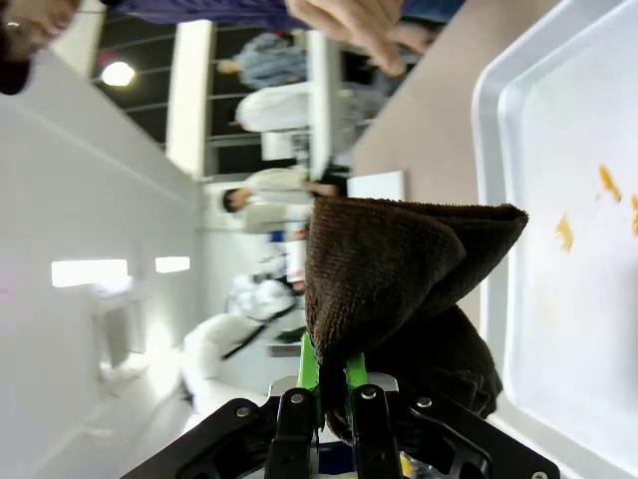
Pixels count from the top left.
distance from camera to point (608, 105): 0.6 ft.
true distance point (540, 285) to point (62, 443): 8.7 ft.
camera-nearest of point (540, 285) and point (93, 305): Point (540, 285).
